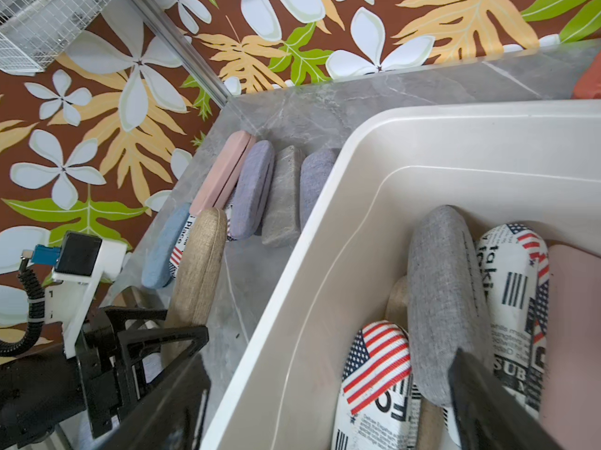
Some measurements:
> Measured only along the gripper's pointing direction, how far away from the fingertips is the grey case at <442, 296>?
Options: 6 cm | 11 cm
11 cm
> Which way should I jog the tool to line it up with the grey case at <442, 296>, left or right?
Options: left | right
right
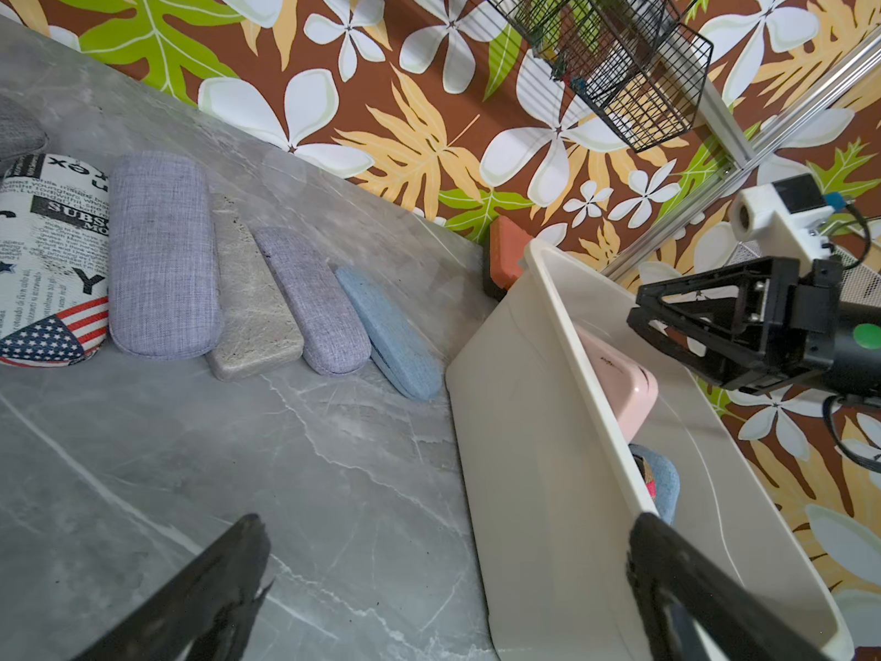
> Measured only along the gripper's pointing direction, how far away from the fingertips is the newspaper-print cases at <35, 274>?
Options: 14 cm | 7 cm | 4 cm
14 cm
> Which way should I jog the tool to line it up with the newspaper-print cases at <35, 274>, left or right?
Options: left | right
left
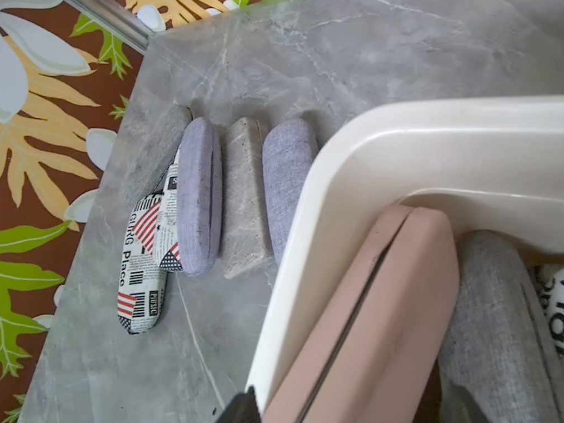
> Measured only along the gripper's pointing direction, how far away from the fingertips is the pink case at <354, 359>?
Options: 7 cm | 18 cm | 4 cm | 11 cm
4 cm
